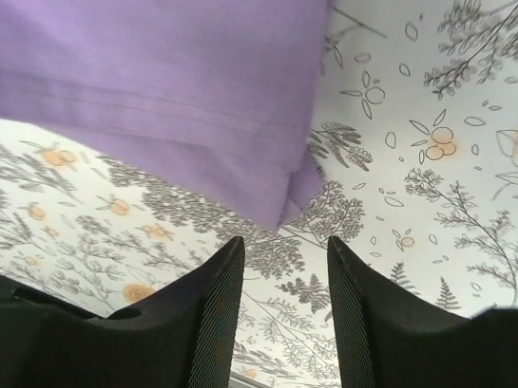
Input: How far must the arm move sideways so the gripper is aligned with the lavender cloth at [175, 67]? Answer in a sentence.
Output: Seen from the wrist camera, the lavender cloth at [175, 67] is offset from the fingertips by 5cm left.
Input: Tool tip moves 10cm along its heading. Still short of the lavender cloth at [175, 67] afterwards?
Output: no
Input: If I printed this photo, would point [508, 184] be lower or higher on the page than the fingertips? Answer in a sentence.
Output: Point [508, 184] is higher in the photo.
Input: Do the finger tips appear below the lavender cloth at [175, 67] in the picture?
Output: Yes.
